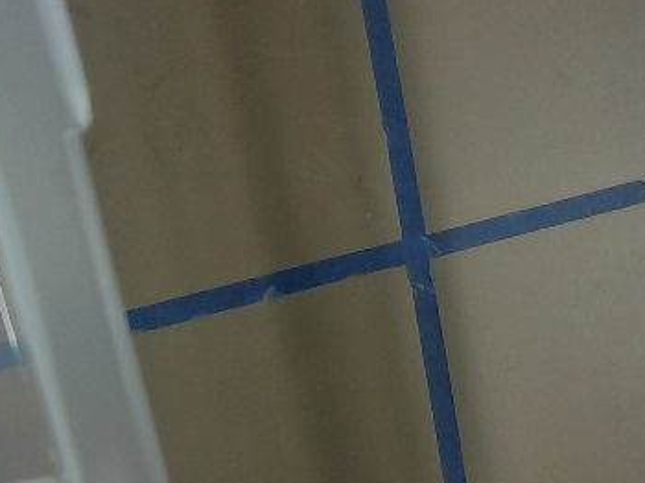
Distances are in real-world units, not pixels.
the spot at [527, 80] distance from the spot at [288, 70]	10 centimetres
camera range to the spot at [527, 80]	34 centimetres
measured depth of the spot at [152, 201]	31 centimetres
